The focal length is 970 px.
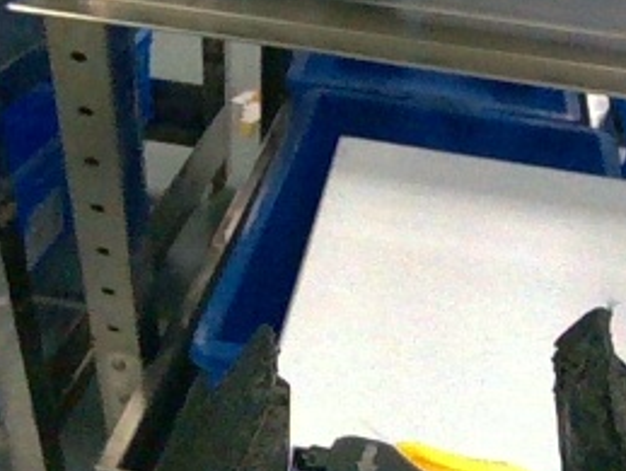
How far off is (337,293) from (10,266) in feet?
1.451

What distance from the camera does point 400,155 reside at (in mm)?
567

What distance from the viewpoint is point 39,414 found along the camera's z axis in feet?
3.165

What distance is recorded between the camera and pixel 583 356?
93 millimetres

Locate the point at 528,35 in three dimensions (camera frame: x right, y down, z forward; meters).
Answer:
(0.107, -0.100, 0.473)

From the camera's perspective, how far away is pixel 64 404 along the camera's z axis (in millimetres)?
1025

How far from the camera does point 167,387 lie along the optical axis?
0.938 metres

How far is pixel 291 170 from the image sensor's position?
3.147 feet

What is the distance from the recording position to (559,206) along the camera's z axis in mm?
541

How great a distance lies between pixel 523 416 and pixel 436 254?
103 mm

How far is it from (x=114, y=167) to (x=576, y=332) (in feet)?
2.320

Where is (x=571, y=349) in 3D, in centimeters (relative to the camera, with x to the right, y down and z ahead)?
(2.5, 1.1, 9.5)

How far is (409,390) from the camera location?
1.462 feet

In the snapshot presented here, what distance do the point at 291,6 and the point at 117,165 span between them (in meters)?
0.327

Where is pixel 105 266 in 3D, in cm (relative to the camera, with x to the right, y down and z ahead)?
(-18.0, 2.6, 85.6)

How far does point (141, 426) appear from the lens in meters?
0.893
